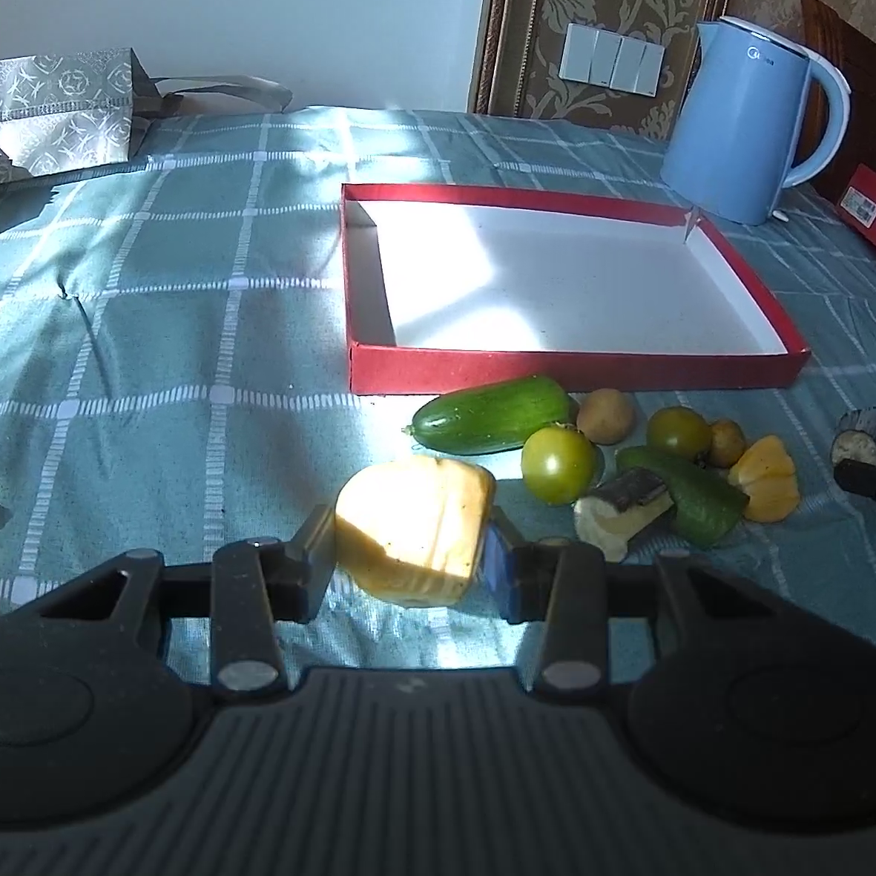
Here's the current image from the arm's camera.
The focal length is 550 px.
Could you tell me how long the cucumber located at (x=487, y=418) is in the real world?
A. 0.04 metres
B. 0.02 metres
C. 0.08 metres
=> C
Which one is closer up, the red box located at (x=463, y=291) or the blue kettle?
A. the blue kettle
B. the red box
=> B
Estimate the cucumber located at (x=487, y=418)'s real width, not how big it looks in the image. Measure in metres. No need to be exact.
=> 0.03 metres
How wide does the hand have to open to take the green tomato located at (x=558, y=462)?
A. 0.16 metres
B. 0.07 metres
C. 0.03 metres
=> C
